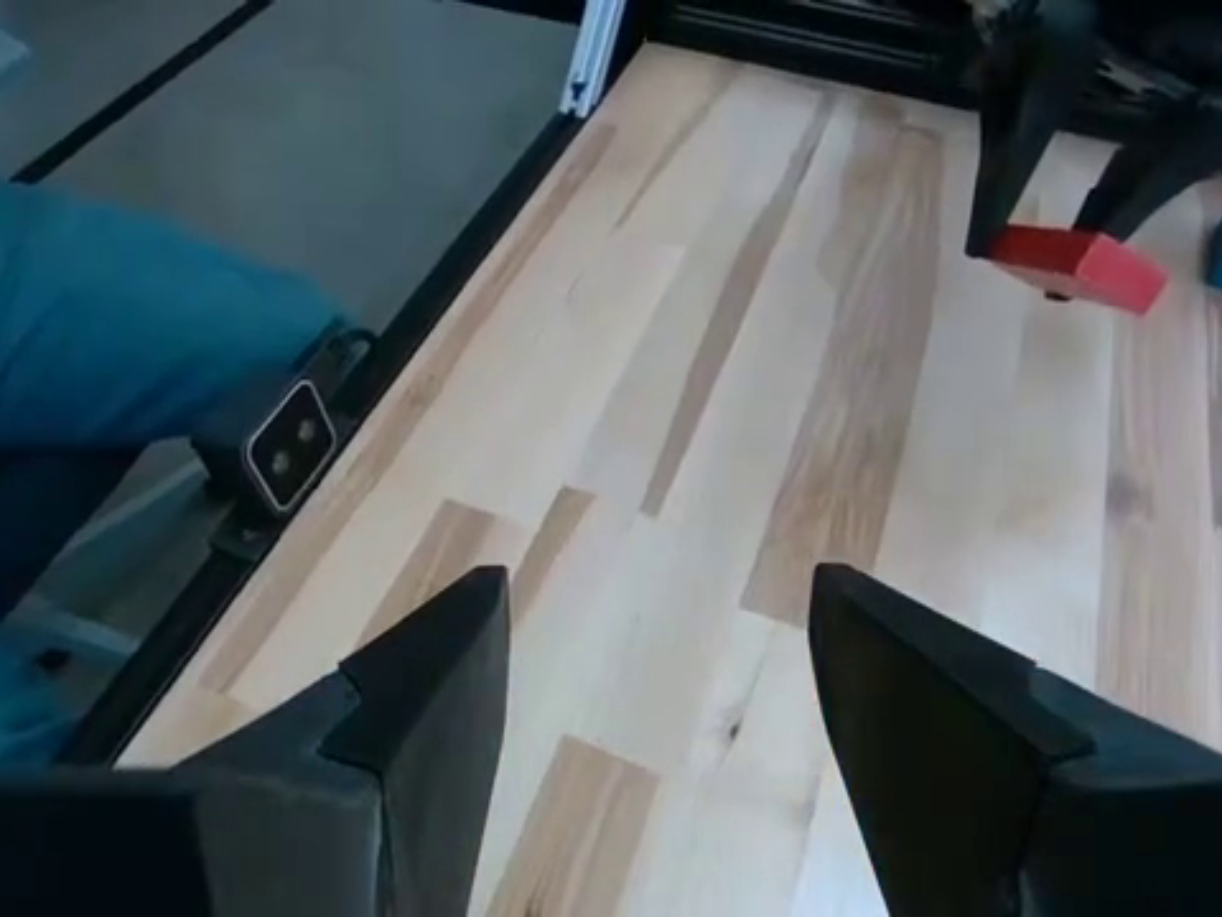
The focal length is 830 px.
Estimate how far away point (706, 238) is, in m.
0.46
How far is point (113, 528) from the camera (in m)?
1.16
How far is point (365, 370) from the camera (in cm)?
39.6
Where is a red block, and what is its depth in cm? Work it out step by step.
Pixel: (1083, 266)
Opposite edges: (997, 244), (1162, 285)
Apparent size = √((1162 − 997)² + (285 − 244)²) = 170 px
Physical size ≈ 5.7 cm
Depth = focal length × physical size / apparent size = 830 × 5.7 / 170 = 27.8 cm
